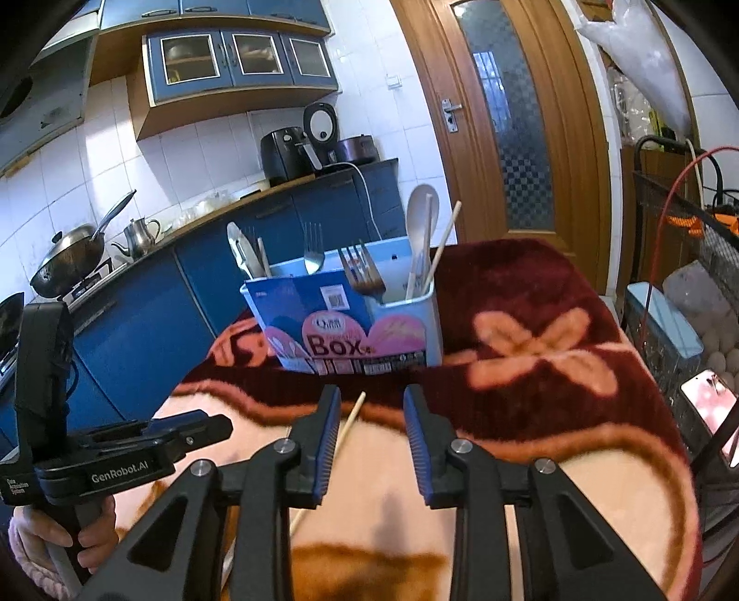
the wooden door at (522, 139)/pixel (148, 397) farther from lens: wooden door at (522, 139)
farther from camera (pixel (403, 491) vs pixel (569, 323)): pixel (569, 323)
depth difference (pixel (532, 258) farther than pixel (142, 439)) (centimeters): 28
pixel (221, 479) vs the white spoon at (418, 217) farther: white spoon at (418, 217)
